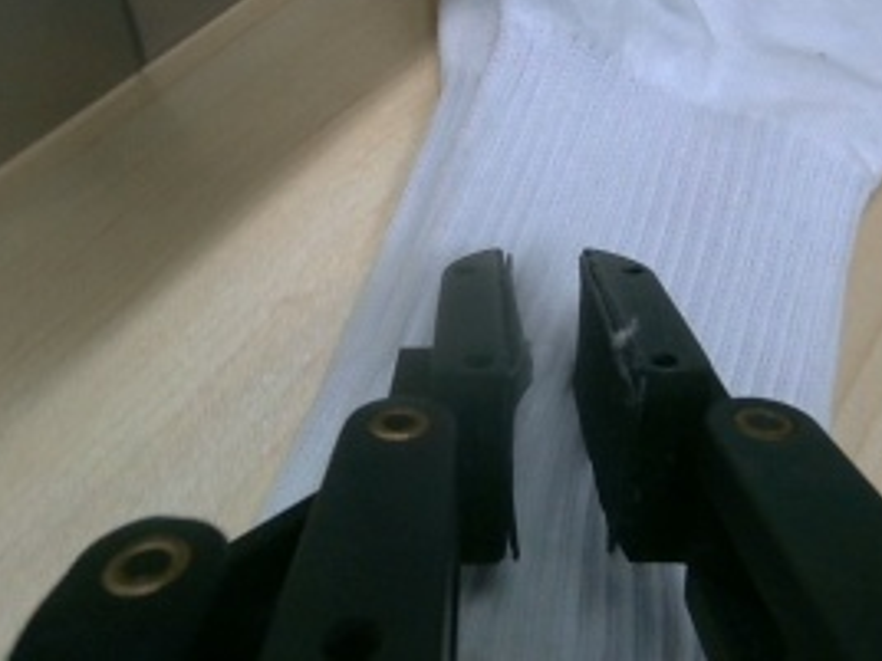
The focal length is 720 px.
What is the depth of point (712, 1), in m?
0.159
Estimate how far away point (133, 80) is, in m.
0.125
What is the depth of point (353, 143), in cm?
13.0
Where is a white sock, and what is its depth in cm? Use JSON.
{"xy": [636, 143], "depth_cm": 13.0}
